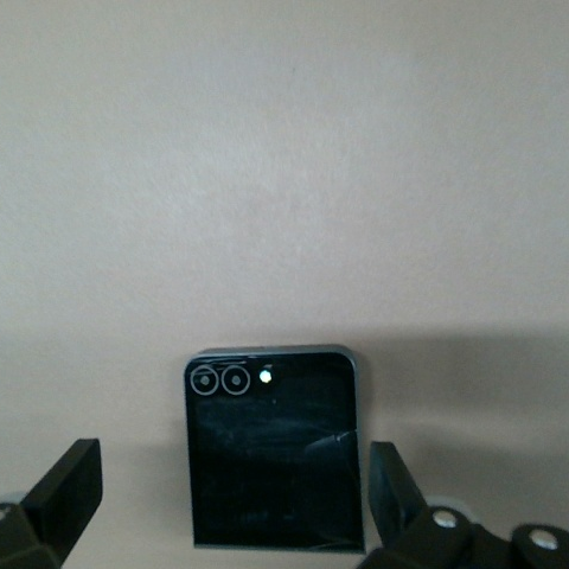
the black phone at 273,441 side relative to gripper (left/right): right
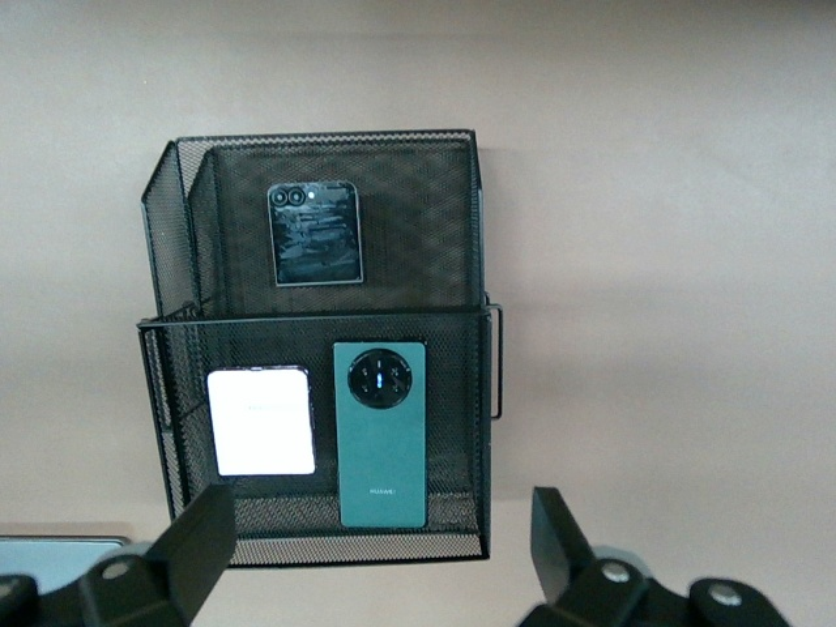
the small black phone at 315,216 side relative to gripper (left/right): left
